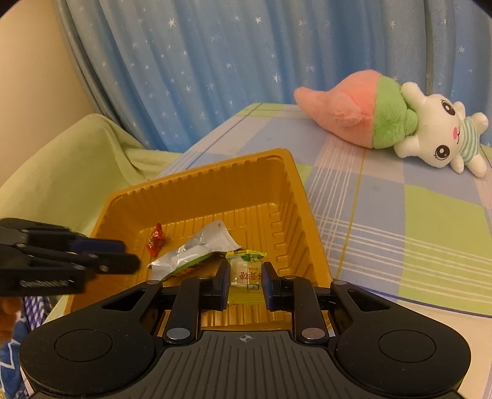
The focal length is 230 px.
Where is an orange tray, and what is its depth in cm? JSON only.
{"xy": [257, 193], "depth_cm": 29.9}
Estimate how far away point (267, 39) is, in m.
0.48
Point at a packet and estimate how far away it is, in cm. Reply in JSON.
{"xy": [214, 238], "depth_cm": 26.4}
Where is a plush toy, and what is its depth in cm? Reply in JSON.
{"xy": [364, 110], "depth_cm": 27.5}
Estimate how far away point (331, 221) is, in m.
0.27
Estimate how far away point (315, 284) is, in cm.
16.0
